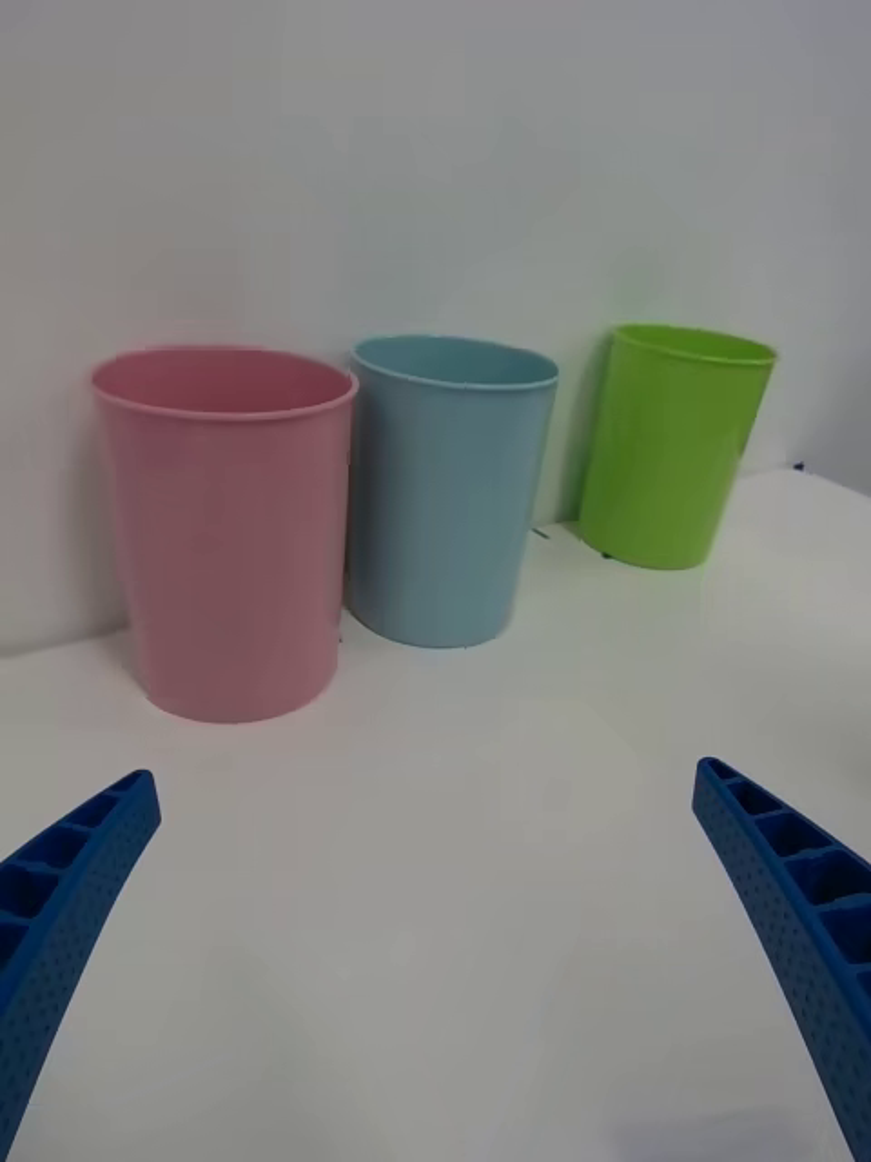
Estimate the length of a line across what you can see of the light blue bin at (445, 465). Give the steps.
Real size ≈ 26.5 cm
Edge pixels: (449, 646), (455, 339)
Size in the image = √((455 − 449)² + (646 − 339)²) = 307 px
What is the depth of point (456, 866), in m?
0.404
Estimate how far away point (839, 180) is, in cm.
81.9
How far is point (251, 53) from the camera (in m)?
0.448
